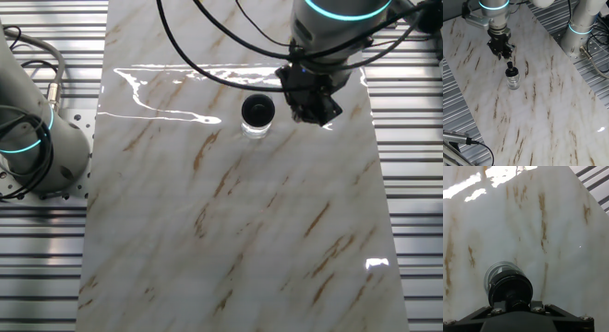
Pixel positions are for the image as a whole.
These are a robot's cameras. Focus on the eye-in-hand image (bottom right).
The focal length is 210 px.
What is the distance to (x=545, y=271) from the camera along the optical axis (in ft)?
1.36

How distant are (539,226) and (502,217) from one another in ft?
0.26

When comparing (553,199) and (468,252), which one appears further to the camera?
(553,199)

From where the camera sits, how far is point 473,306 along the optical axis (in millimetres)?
393

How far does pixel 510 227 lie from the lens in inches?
16.91

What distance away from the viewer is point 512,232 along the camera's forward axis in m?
0.43

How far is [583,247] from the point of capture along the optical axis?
1.406ft

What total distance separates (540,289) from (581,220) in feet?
0.55

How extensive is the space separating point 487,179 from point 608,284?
13.06 inches

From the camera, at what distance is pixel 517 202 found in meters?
0.44

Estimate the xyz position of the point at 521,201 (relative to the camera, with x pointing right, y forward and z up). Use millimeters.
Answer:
(-9, 443, 102)

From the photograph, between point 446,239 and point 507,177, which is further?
point 507,177

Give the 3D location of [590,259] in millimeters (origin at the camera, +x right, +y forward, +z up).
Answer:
(131, 424, -21)

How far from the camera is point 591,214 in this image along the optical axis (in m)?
0.45

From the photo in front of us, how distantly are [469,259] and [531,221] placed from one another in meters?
0.15

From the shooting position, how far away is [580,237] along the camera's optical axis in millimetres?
433

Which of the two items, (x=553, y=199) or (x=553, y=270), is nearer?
(x=553, y=270)
